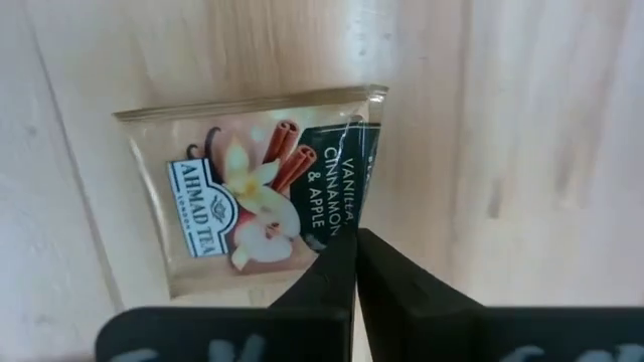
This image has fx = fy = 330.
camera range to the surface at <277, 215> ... 0.104 m
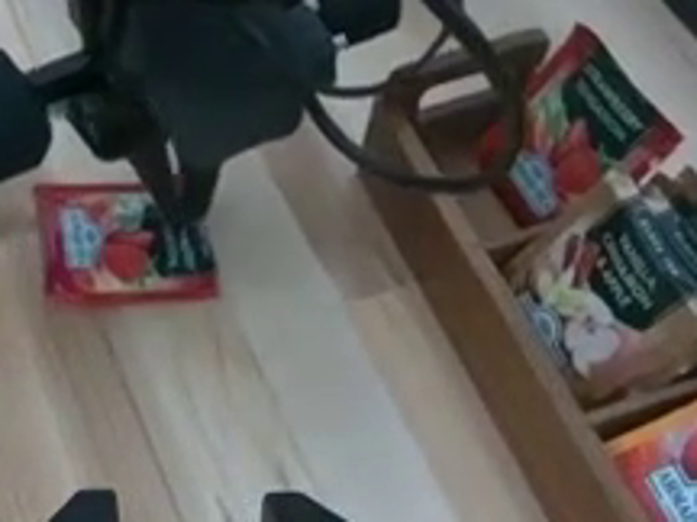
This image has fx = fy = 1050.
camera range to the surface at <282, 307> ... 0.454 m
